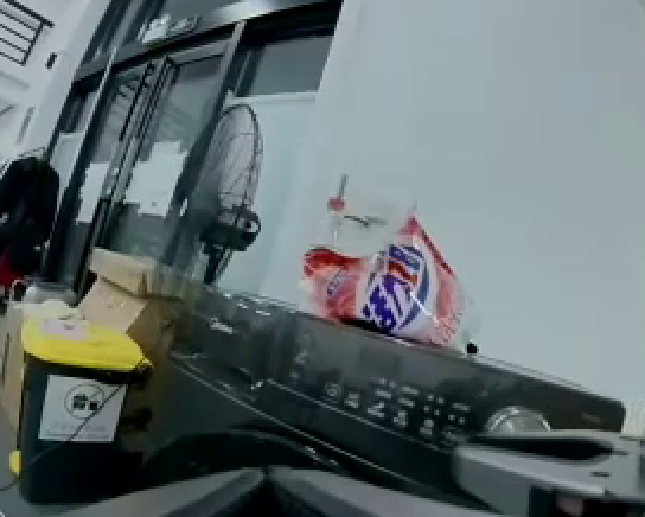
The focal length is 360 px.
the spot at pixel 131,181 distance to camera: 2.47m.
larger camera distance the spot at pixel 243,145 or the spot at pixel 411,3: The spot at pixel 243,145.
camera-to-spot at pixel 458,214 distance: 1.16m.
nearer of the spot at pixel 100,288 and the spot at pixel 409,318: The spot at pixel 409,318.
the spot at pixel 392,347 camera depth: 0.38m.
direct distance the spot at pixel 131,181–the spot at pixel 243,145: 1.05m.
